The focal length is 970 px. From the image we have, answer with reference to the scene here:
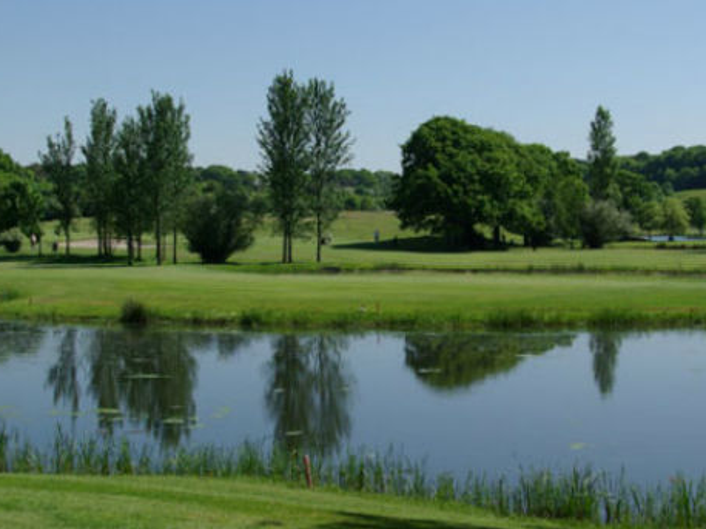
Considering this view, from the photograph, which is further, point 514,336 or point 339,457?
point 514,336

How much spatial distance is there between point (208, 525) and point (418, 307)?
111 feet

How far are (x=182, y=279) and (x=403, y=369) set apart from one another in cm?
2967

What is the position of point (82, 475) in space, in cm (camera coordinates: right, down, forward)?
(-448, 350, 1628)

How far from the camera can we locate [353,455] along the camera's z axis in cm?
1805

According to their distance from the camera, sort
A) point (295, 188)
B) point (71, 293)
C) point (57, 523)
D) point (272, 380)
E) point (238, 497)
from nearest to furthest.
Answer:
point (57, 523)
point (238, 497)
point (272, 380)
point (71, 293)
point (295, 188)

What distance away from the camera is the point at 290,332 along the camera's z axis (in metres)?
41.3

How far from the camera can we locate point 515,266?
72754 mm

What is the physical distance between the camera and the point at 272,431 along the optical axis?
2277 centimetres

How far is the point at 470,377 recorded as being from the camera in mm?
30191

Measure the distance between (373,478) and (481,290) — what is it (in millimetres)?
35097

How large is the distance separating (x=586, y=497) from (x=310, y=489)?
4.38 metres

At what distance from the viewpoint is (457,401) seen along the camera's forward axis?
2613cm

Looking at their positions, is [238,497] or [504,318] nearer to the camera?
[238,497]

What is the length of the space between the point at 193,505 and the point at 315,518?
171 centimetres

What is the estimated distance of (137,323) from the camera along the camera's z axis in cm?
4416

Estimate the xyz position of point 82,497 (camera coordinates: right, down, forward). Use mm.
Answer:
(-3482, 3003, 12655)

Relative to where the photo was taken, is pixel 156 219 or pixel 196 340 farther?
pixel 156 219

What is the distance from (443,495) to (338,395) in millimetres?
12183

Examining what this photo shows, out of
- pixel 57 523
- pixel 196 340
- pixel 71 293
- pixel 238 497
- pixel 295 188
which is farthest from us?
pixel 295 188

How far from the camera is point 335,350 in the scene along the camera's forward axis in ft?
120

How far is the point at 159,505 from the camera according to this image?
12.2 meters

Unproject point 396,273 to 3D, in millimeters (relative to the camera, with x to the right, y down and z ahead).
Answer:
(3185, 664, 69490)
